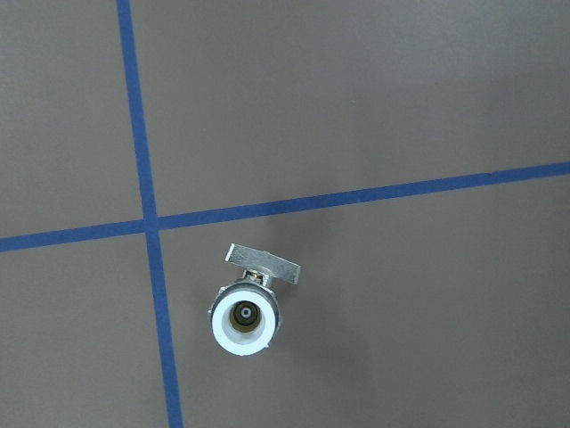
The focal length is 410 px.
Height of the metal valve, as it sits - 91 millimeters
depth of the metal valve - 240 millimeters
